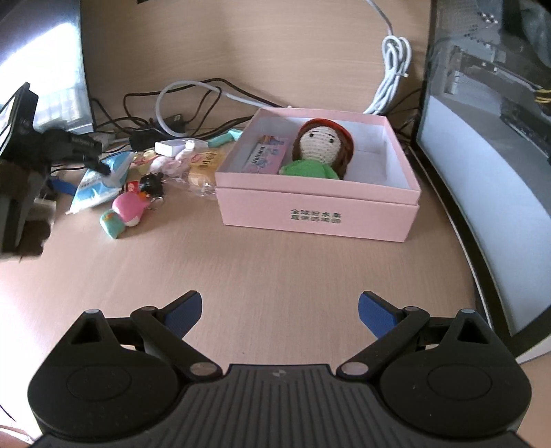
[request] Find the distance between the small pink carton @ (265,157) and the camera. Answer in a sentence.
[reply] The camera is separated from the small pink carton @ (265,157) by 0.337 m.
[request] how much further back is the teal clip @ (224,138) compared to the pink-and-teal toy @ (126,212)
Answer in a sentence.
[reply] The depth offset of the teal clip @ (224,138) relative to the pink-and-teal toy @ (126,212) is 0.152 m.
[request] How far into the scene is pixel (254,69), counting from the camera? Tell me briefly.
[reply] Pixel (254,69) is at a depth of 0.395 m.
[request] Give me the depth of the packet @ (98,184). Answer in a sentence.
[reply] The distance between the lens and the packet @ (98,184) is 0.304 m.
[request] is the biscuit pack @ (205,165) closer than 0.7 m to the camera
[reply] yes
[request] What is the distance between the white charger block @ (172,146) and pixel (460,83), measured point to point? Answer in a sentence.
[reply] The estimated distance from pixel (460,83) to the white charger block @ (172,146) is 0.463 m.
[request] How much further from the camera does the white charger block @ (172,146) appear to be than the pink box @ (320,210)? Answer in a sentence.
[reply] Subtracting the depth of the pink box @ (320,210) from that of the white charger block @ (172,146) gives 0.111 m.
[request] Which one is closer to the lens, pixel (75,150) or pixel (460,83), in this image? Answer in a sentence.
[reply] Pixel (75,150) and pixel (460,83) differ in depth, and the closer of them is pixel (75,150).
